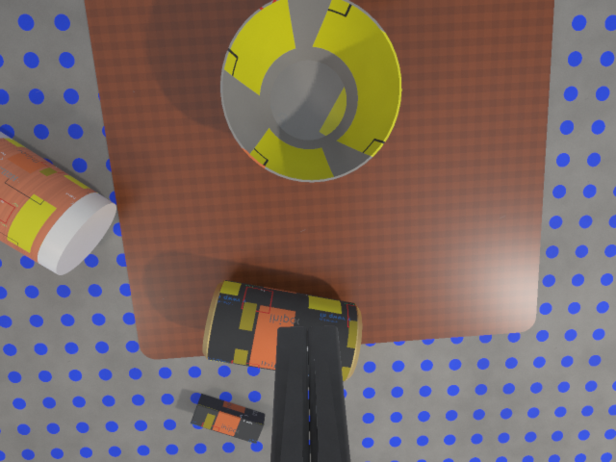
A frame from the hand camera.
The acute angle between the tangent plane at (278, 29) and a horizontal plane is 64°.
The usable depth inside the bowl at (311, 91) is 5.8 cm.
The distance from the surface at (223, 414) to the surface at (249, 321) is 12.4 cm.
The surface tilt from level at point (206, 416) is 0°.
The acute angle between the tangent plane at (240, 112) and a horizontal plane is 65°.
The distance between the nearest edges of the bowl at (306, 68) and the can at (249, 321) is 10.0 cm.
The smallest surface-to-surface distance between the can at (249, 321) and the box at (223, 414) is 6.3 cm.
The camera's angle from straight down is 12°.
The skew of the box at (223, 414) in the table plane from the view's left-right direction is 21°.
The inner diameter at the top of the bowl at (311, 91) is 12.0 cm.
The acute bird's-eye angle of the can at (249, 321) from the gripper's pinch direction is 12°.
